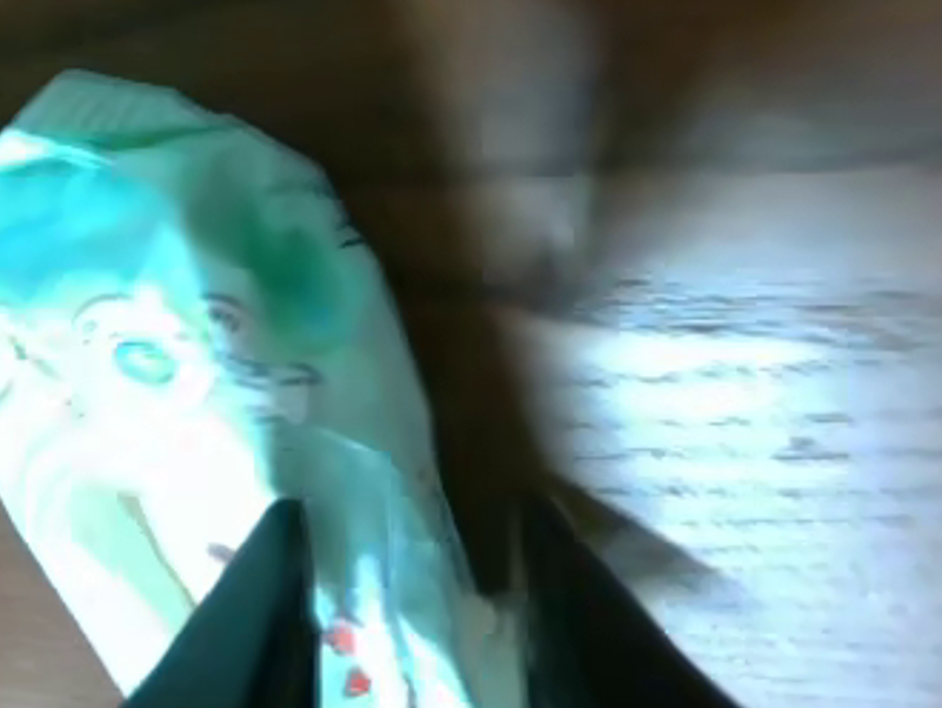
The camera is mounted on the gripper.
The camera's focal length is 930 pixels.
- In this camera frame, is the teal packet located at column 121, row 266 above or below where the gripper is pointing, i.e. should it move up or down?
- up
- In which direction and by how much should the end effector translate sideways to align with the teal packet located at column 121, row 266? No need to be exact.
- 25 millimetres left
- What is the depth value of the teal packet located at column 121, row 266? No need to be exact.
- 90 millimetres
